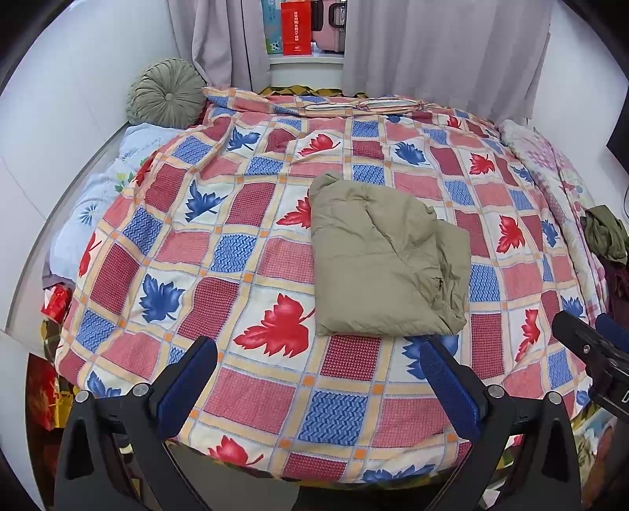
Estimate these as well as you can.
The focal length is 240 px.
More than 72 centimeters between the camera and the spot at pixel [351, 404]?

no

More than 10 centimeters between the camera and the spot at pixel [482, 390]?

no

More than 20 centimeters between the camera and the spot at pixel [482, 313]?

yes

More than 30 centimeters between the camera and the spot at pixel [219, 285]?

yes

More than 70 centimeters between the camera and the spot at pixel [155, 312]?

no

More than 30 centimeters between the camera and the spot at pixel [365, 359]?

yes

